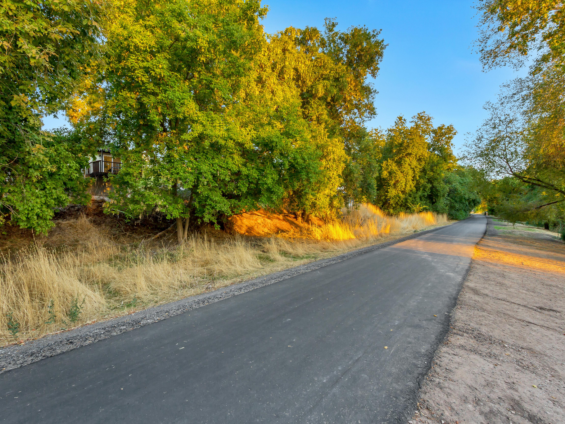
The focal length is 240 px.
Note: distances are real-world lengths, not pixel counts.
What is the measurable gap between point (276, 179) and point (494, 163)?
14.0m

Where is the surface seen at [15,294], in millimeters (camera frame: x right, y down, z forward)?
(-5007, 1534, 4384)

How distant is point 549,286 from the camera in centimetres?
590

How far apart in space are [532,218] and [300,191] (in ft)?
49.7

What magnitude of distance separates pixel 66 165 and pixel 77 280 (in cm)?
312

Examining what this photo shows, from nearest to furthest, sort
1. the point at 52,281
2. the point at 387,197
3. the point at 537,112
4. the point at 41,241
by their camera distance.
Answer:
the point at 52,281 → the point at 41,241 → the point at 537,112 → the point at 387,197

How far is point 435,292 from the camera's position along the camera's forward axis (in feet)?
17.0

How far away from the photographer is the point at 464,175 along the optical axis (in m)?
42.2

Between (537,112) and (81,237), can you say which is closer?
(81,237)

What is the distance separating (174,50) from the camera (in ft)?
24.8

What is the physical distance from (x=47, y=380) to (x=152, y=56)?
8.36 meters

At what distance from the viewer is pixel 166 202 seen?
25.5ft

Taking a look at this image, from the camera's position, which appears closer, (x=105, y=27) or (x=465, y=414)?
(x=465, y=414)

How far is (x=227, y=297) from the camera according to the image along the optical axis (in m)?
4.66

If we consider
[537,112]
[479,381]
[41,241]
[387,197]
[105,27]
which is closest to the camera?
[479,381]

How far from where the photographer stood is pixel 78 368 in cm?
247

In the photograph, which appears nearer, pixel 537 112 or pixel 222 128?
pixel 222 128

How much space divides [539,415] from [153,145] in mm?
9223

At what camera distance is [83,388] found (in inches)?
86.3

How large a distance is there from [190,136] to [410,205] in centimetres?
2346

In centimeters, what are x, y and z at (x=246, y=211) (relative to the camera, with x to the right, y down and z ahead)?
(-159, -4, 1057)

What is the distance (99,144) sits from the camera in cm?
746

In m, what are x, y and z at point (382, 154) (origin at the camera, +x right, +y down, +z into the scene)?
(10.16, -5.94, 25.56)
